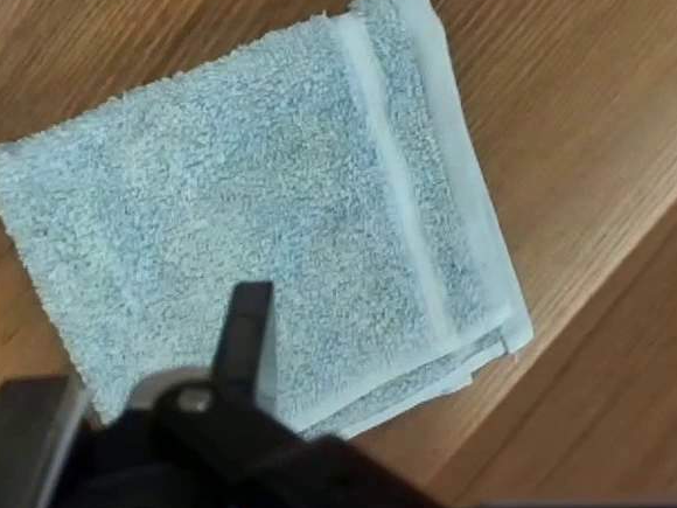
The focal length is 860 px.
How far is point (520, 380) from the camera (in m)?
0.395
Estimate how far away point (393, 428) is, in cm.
38.8
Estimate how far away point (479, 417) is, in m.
0.397
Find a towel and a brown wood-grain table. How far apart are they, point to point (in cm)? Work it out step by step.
Towel: at (274, 193), depth ~ 32.5 cm
Brown wood-grain table: at (671, 29), depth ~ 35.6 cm
Difference across the image ~ 17.6 cm
Depth difference = 35.6 - 32.5 = 3.1 cm
Straight-line distance = sqrt(difference across the image**2 + depth difference**2) = sqrt(17.6**2 + 3.1**2) = 17.9 cm
